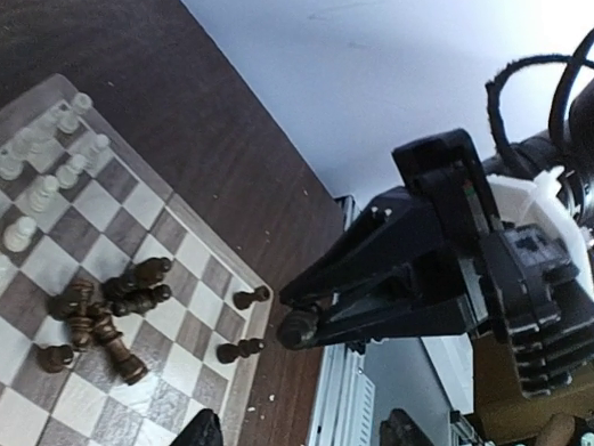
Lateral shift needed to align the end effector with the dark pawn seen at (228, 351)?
left by 0.058 m
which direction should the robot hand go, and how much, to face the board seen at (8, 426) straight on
left by 0.152 m, down by 0.065 m
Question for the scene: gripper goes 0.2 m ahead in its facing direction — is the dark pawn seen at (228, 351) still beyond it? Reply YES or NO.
NO
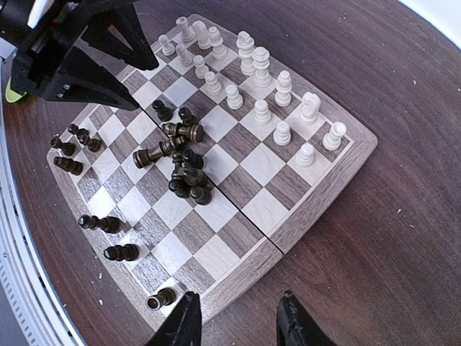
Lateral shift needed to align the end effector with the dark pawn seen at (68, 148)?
left by 0.203 m
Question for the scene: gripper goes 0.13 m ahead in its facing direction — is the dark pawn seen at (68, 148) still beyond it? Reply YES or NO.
YES
